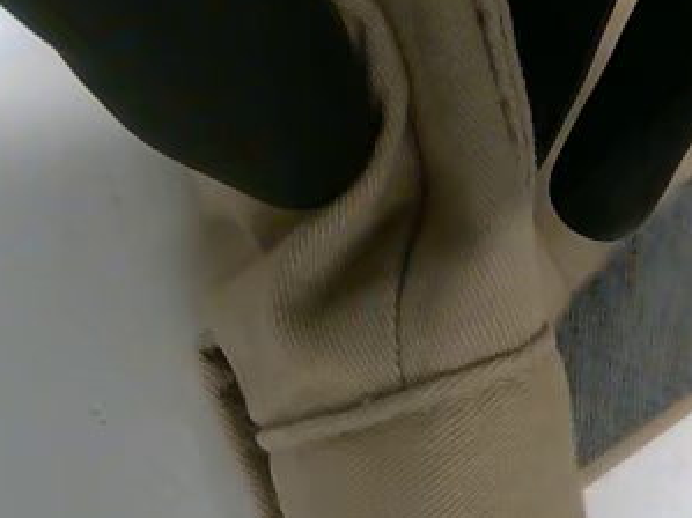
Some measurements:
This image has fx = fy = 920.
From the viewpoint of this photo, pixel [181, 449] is 6.1 in away.
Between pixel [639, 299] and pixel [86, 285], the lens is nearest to pixel [86, 285].
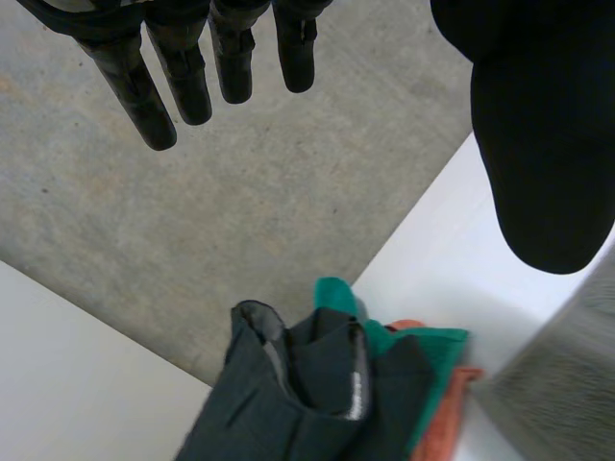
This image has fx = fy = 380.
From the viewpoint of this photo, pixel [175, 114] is 21.8 in away.
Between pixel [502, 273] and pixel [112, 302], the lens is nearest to pixel [502, 273].
